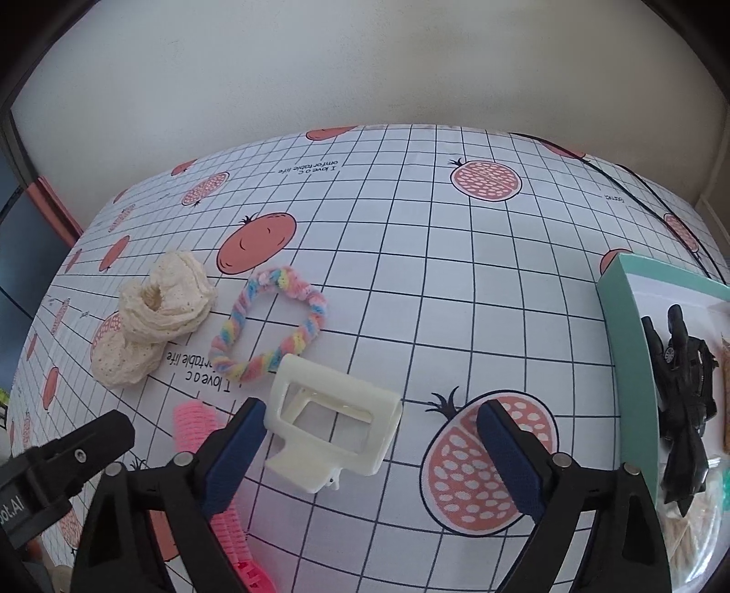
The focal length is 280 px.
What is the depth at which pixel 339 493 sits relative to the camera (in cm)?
10.8

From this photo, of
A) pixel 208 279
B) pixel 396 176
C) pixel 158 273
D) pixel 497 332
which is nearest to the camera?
pixel 497 332

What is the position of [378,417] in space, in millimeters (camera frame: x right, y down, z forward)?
(3, 33, 93)

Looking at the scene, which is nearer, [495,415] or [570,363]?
[495,415]

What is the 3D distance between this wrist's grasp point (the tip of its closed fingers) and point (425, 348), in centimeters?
3.6

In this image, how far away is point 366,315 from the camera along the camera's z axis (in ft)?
0.50

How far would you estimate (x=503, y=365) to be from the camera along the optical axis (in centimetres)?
12.6

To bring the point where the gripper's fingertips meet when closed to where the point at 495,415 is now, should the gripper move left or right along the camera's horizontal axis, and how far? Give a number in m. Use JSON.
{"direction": "right", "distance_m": 0.046}

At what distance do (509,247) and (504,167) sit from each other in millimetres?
113

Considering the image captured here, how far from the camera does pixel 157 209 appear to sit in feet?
0.97

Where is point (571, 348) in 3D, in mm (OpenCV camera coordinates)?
(109, 14, 123)

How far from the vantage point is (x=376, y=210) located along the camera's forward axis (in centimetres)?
19.7

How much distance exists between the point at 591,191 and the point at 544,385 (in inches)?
8.42

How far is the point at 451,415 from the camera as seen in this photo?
0.12m

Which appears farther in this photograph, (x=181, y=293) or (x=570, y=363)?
(x=181, y=293)

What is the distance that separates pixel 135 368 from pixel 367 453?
0.507ft

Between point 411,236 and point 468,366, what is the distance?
9.4cm

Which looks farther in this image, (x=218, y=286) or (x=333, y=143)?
(x=333, y=143)

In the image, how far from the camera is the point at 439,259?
0.541 ft

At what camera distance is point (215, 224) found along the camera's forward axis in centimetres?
22.9

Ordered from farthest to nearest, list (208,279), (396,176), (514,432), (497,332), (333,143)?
1. (333,143)
2. (396,176)
3. (208,279)
4. (497,332)
5. (514,432)

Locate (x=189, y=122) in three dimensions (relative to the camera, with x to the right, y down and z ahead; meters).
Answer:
(-0.359, -0.396, 0.363)

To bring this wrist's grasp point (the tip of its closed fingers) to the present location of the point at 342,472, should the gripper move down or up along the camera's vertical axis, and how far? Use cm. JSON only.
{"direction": "down", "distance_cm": 3.1}

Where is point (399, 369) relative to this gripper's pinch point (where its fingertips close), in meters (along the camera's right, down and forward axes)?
(0.013, -0.014, 0.005)

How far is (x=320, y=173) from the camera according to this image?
0.24 m

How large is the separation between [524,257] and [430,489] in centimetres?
14.4

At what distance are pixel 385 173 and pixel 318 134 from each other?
0.500ft
